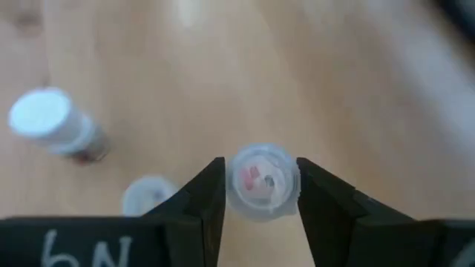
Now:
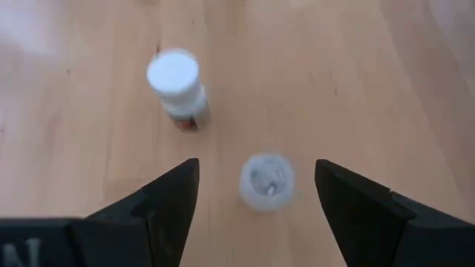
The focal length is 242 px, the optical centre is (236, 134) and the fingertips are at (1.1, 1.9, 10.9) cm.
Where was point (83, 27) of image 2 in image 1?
out of view
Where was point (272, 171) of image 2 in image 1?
[146, 194]
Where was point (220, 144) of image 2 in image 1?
[121, 172]
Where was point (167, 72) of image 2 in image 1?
[31, 114]
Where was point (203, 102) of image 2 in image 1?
[90, 136]
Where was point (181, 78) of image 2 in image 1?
[47, 118]
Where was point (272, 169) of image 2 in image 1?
[145, 192]
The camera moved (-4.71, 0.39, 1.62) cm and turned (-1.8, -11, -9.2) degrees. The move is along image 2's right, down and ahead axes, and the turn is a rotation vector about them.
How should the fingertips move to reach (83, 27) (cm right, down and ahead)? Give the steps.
Same point in image 1: out of view, so can't triangulate
Depth by eye ~ 25.2 cm
Right of the camera ~ -16.2 cm
Down from the camera ~ -11.3 cm
Offset = (right, down, depth) - fingertips = (-16.2, -11.3, 25.2) - (1.1, 1.9, 10.9) = (-17.3, -13.2, 14.3) cm
Between the fingers? no
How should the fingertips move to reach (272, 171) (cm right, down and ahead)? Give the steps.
Same point in image 1: (146, 194)
Lens distortion: small
With the camera's turn undone = (146, 194) rotated by (1.8, 11, 9.2) degrees = (189, 172)
Shift in x = 189 - 272 = -83 px
Pixels from centre = 189 - 236 = -47 px
Depth = (focal length * move right - pixels from centre * move ahead) / shift = (242 * (-4.71) - (-47) * 1.62) / (-83) = (-1139.82 - (-76.14)) / (-83) = -1063.68 / (-83) = 12.8 cm
Right of the camera = (x - centre x) * depth / focal length = (272 - 236) * 12.8 / 242 = 1.9 cm
Down from the camera = (y - centre y) * depth / focal length = (171 - 134) * 12.8 / 242 = 2.0 cm
Offset = (right, down, depth) - fingertips = (1.9, 2.0, 12.8) - (1.1, 1.9, 10.9) = (0.8, 0.1, 1.9) cm
Between the fingers? no
